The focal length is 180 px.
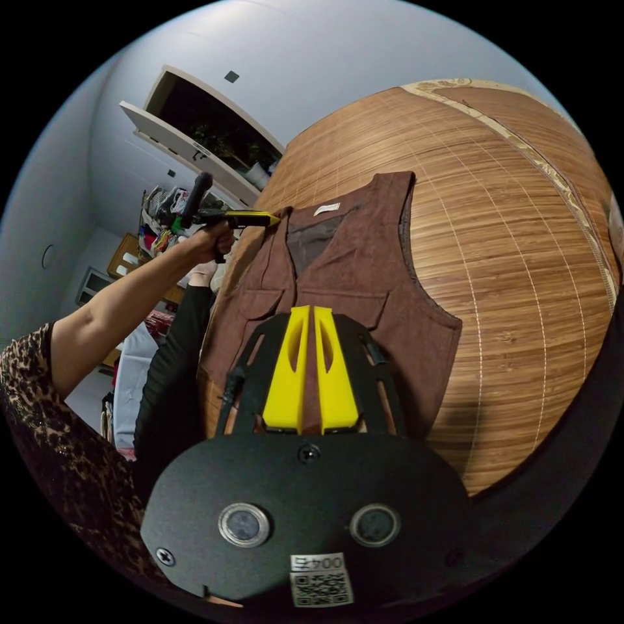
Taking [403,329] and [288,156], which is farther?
[288,156]

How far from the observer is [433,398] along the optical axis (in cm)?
15.2

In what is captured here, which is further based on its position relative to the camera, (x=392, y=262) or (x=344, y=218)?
(x=344, y=218)

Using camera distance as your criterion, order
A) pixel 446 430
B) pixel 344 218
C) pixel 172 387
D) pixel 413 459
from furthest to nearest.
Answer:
pixel 172 387 > pixel 344 218 > pixel 446 430 > pixel 413 459

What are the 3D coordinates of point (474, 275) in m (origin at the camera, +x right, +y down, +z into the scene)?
(0.191, -0.048, 0.161)

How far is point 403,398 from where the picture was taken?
0.559 ft

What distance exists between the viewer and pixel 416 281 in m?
0.205

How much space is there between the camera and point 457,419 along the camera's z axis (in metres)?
0.131

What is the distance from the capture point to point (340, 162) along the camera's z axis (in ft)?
1.419

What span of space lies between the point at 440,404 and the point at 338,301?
0.188 m

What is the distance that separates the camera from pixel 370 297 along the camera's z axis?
0.234 metres

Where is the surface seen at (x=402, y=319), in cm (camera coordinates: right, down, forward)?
(10.4, 0.4, 19.6)

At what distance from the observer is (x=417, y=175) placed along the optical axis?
0.817 feet

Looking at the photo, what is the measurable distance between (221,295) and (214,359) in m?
0.234

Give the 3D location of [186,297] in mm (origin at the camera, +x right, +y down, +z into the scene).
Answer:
(-595, -89, 732)

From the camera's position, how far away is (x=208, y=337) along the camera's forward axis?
1.662 feet

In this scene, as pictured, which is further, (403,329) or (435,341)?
(403,329)

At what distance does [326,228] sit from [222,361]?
0.383m

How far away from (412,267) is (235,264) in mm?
555

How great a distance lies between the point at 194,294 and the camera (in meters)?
0.752

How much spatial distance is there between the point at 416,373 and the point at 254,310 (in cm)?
32.5

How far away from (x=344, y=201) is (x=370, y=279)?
22.0cm

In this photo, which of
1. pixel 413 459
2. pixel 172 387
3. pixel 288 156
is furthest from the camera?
pixel 288 156
